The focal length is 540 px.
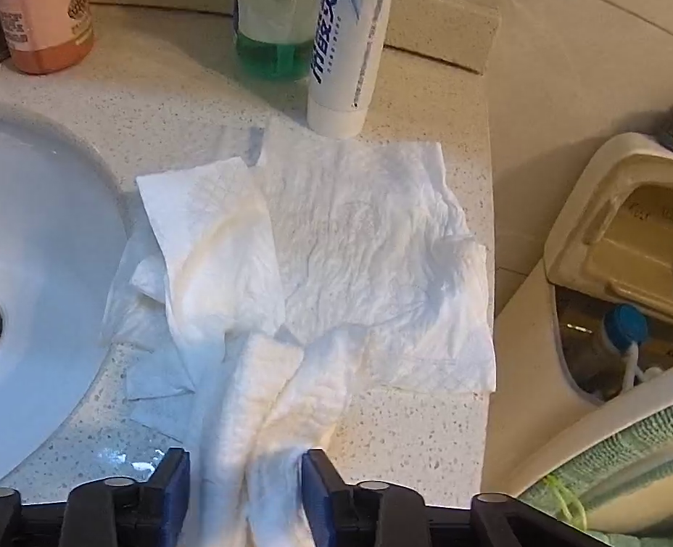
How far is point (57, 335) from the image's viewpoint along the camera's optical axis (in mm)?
348

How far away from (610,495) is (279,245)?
304 millimetres

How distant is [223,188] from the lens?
0.225m

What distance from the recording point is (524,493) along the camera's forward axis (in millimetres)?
355

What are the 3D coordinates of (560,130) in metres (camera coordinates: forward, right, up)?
(0.393, 0.178, 0.114)

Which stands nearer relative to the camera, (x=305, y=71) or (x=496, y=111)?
(x=305, y=71)

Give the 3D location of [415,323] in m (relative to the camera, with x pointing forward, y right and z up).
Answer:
(0.226, 0.033, -0.020)

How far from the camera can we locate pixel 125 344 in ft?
0.658

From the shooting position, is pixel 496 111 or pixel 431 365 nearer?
pixel 431 365

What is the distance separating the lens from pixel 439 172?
26.9 cm

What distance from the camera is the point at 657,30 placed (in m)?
0.306

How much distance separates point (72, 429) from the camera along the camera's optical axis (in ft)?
0.583

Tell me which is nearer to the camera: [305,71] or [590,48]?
[305,71]

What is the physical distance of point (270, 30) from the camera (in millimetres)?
277

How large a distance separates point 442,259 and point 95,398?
0.159m

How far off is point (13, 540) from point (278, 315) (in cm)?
15.3

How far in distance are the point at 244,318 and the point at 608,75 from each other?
32.1cm

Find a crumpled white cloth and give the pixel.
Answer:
[270,463]
